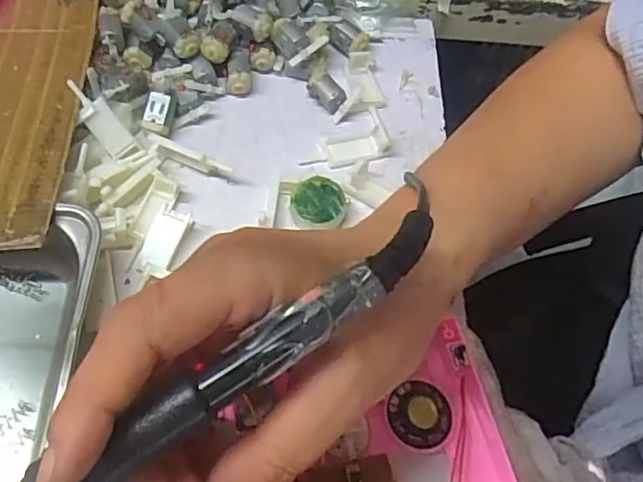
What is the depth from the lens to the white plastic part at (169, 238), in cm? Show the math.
Edges: (173, 210), (142, 272)
Physical size parallel to the image plane ≈ 4.0 cm
Size in the image = √((173 - 142)² + (272 - 210)²) = 69 px
Focal length ≈ 580 px
Distance = focal length × physical size / size in the image = 580 × 4.0 / 69 = 33.6 cm
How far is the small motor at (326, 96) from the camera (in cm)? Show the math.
Edges: (311, 77), (341, 105)
Physical size parallel to the image plane ≈ 2.8 cm
Size in the image = √((341 - 311)² + (105 - 77)²) = 41 px
Distance = focal length × physical size / size in the image = 580 × 2.8 / 41 = 39.6 cm
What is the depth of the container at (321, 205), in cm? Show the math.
Edges: (289, 202), (347, 202)
Physical size parallel to the image plane ≈ 3.5 cm
Size in the image = 347 - 289 = 58 px
Distance = focal length × physical size / size in the image = 580 × 3.5 / 58 = 35.0 cm
